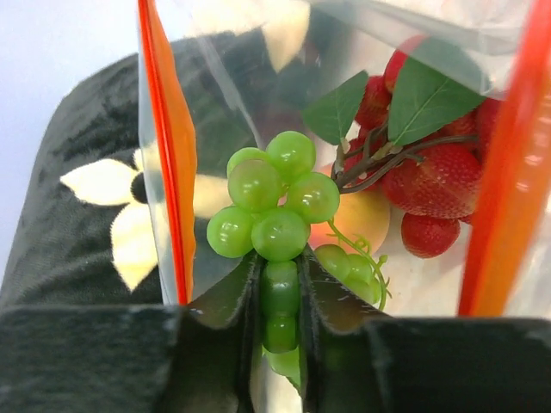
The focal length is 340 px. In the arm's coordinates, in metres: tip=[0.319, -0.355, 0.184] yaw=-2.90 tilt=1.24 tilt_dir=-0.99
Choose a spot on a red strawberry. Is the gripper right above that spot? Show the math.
Red strawberry: at (436, 187)
Spot straight below the gripper: (282, 250)
Gap right in the image ≈ 0.049 m
Gap up in the image ≈ 0.032 m
Image right, in the arm's axes = (cos(yaw), sin(yaw)) = (cos(-2.90), sin(-2.90)) = (-0.971, -0.239)
Image up, in the arm's axes = (-sin(yaw), cos(yaw)) = (0.239, -0.971)
Move = gap right × image right + gap up × image up = 0.049 × (-0.971, -0.239) + 0.032 × (0.239, -0.971) = (-0.040, -0.043) m
Goal = tip + move = (0.319, -0.355) + (-0.040, -0.043) = (0.279, -0.398) m
Length of the move = √((-0.040)² + (-0.043)²) = 0.059 m
Lined up (within 0.02 m)? 0.059 ≥ 0.02, so no
